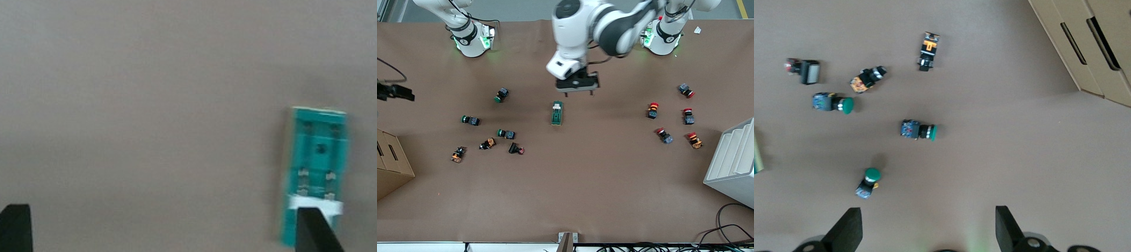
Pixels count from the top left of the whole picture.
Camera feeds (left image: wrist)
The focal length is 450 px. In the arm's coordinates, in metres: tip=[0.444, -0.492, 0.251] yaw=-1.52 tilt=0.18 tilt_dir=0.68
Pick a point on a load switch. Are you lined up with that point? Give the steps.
Load switch: at (318, 168)
Where the gripper would land: (211, 142)
Error right in the picture ~ 0.090 m
Error up in the picture ~ -0.016 m
Picture right, in the arm's axes = (cos(yaw), sin(yaw)) = (cos(-1.52), sin(-1.52)) = (0.051, -0.999)
Picture up, in the arm's axes = (-sin(yaw), cos(yaw)) = (0.999, 0.051)
Move = error right * picture right + error up * picture up = 0.090 * (0.051, -0.999) + (-0.016) * (0.999, 0.051) = (-0.011, -0.091) m
Goal = tip + move = (0.444, -0.492) + (-0.011, -0.091) = (0.433, -0.583) m
Length of the move = sqrt((-0.011)**2 + (-0.091)**2) = 0.092 m
Lined up (within 0.02 m)? 0.092 >= 0.02, so no
